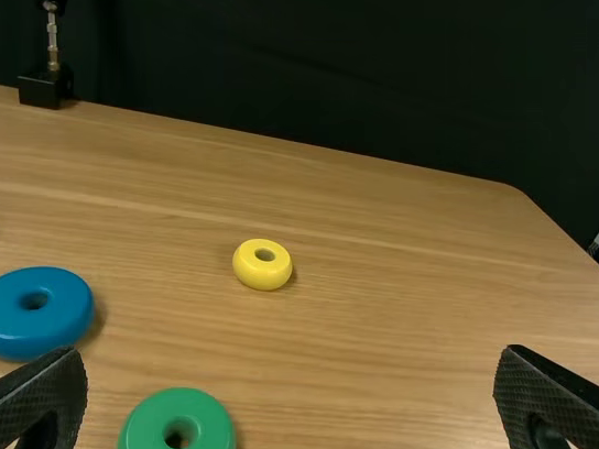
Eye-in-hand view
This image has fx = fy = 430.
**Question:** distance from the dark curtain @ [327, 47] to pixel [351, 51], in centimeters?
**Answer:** Around 3.7 cm.

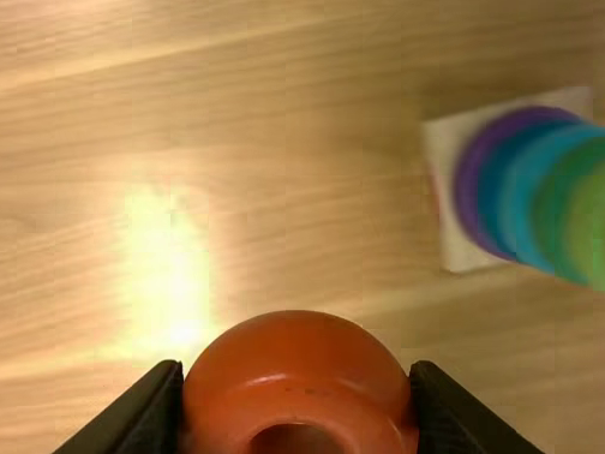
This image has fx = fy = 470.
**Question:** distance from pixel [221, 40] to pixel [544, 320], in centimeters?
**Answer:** Around 25.1 cm.

